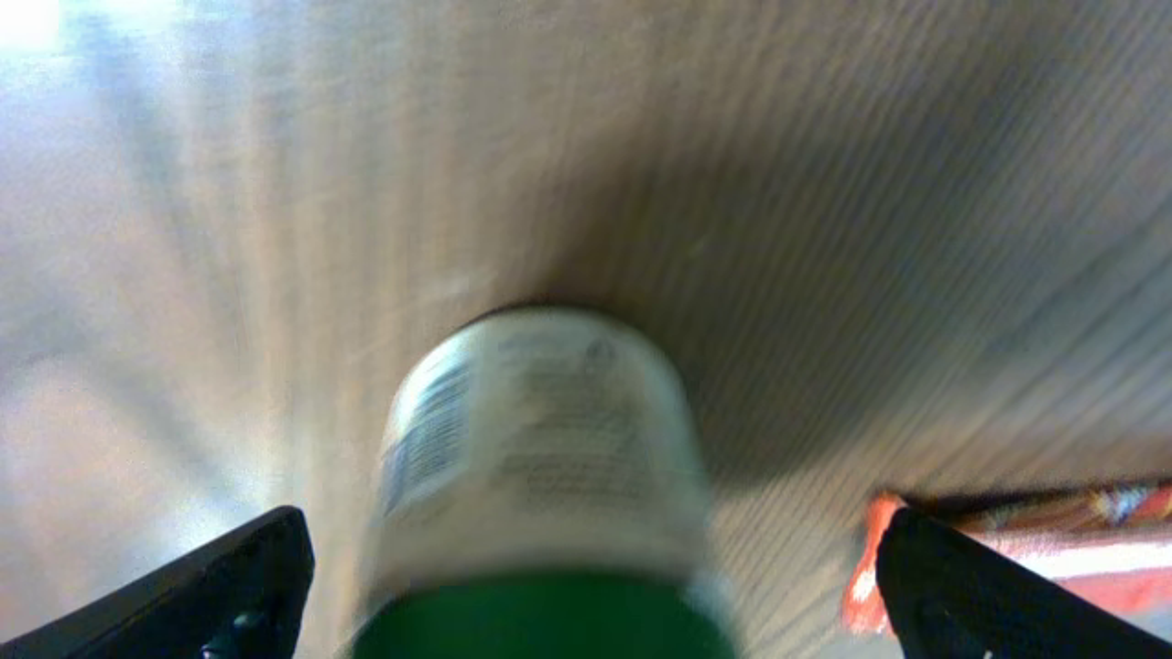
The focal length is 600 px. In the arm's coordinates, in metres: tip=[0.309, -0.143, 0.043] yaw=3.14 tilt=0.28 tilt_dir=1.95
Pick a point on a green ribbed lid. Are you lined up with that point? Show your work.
Green ribbed lid: pixel (542, 615)
Where the gripper would land: (563, 336)
Offset right in the picture: about -0.007 m
Offset up in the picture: about 0.012 m, ignoring height (the point only appears below the landing spot because of the viewpoint)
Picture right, in the arm's axes = (cos(yaw), sin(yaw)) = (cos(3.14), sin(3.14)) = (-1.000, 0.002)
Picture up, in the arm's axes = (-sin(yaw), cos(yaw)) = (-0.002, -1.000)
Move = offset right * picture right + offset up * picture up = -0.007 * (-1.000, 0.002) + 0.012 * (-0.002, -1.000) = (0.007, -0.012) m
Goal = tip + move = (0.309, -0.143) + (0.007, -0.012) = (0.316, -0.155) m
Length of the move = sqrt(0.007^2 + (-0.012)^2) = 0.014 m
Lined up (within 0.02 m)? 0.014 < 0.02, so yes
